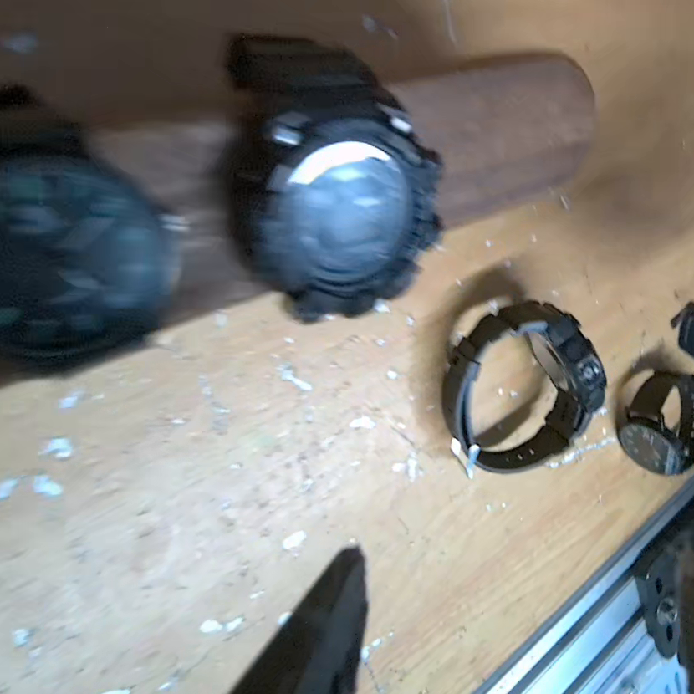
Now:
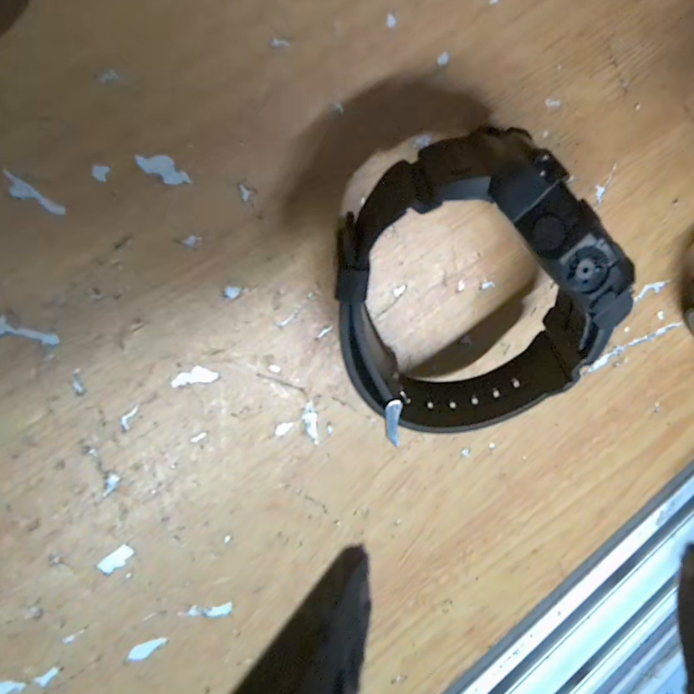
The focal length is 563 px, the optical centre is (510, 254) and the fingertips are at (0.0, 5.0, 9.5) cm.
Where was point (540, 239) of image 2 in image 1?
[569, 353]
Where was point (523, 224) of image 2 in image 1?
[559, 347]
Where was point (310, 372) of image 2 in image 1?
[418, 432]
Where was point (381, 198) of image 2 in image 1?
[483, 329]
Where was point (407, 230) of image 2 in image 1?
[495, 345]
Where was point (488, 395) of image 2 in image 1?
[515, 458]
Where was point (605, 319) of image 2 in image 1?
[588, 404]
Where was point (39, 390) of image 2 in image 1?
[292, 416]
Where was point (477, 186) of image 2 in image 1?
[540, 326]
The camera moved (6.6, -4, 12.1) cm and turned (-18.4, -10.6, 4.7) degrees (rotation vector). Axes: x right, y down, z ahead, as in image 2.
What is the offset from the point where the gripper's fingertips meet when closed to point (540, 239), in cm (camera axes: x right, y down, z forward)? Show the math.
Same point in image 1: (569, 353)
Lens distortion: small
Without the rotation = (569, 353) rotated by (18.4, 10.6, -4.7) degrees = (679, 161)
Parallax in x = 679 - 540 = 139 px
Pixels from centre = 679 - 510 = 169 px
Depth = (focal length * move right - pixels from centre * move ahead) / parallax = (563 * 6.6 - 169 * 12.1) / 139 = (3715.8 - 2044.9) / 139 = 1670.9 / 139 = 12.0 cm
Right of the camera = (x - centre x) * depth / focal length = (540 - 510) * 12.0 / 563 = 0.6 cm
Down from the camera = (y - centre y) * depth / focal length = (239 - 254) * 12.0 / 563 = -0.3 cm
From the fingertips = (right, down, depth) - fingertips = (0.6, -0.3, 12.0) - (0.0, 5.0, 9.5) = (0.6, -5.3, 2.5) cm
Would the fingertips close on that exact spot? no
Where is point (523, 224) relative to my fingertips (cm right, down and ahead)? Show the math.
Same point in image 1: (559, 347)
Lens distortion: small
Without the rotation = (559, 347) rotated by (18.4, 10.6, -4.7) degrees = (668, 155)
Parallax in x = 668 - 523 = 145 px
Pixels from centre = 668 - 510 = 158 px
Depth = (focal length * move right - pixels from centre * move ahead) / parallax = (563 * 6.6 - 158 * 12.1) / 145 = (3715.8 - 1911.8) / 145 = 1804 / 145 = 12.4 cm
Right of the camera = (x - centre x) * depth / focal length = (523 - 510) * 12.4 / 563 = 0.3 cm
Down from the camera = (y - centre y) * depth / focal length = (224 - 254) * 12.4 / 563 = -0.7 cm
From the fingertips = (right, down, depth) - fingertips = (0.3, -0.7, 12.4) - (0.0, 5.0, 9.5) = (0.3, -5.7, 2.9) cm
Would the fingertips close on that exact spot? no
